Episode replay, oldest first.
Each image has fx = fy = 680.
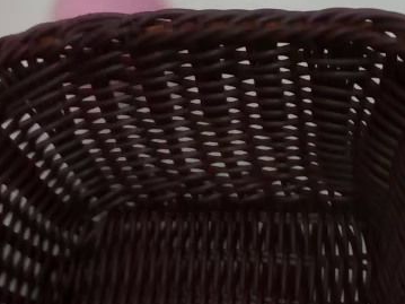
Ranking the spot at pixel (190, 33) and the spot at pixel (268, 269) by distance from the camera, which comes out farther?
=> The spot at pixel (268, 269), it's more distant.
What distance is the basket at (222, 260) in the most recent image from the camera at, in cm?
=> It's 34.2 cm away.
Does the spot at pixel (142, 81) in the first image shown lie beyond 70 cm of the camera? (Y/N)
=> N
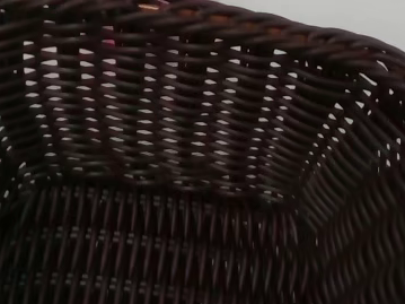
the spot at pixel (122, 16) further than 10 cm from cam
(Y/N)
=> Y
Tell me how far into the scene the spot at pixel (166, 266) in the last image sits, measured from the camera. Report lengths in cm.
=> About 31.3 cm.
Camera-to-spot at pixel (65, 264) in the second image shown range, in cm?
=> Somewhere near 30.9 cm.
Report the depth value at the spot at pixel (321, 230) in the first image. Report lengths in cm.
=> It's roughly 34.7 cm from the lens.
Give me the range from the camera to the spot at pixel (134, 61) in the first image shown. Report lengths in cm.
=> I'd say 29.3 cm.
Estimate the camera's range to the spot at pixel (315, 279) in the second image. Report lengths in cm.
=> Maybe 30.6 cm.
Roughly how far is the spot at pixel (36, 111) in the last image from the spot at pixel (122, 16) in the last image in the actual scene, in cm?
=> The distance is about 6.9 cm.
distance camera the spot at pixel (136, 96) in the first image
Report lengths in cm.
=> Depth: 31.1 cm.
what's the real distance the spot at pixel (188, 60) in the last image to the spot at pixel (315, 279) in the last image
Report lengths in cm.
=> Roughly 11.7 cm in a straight line.
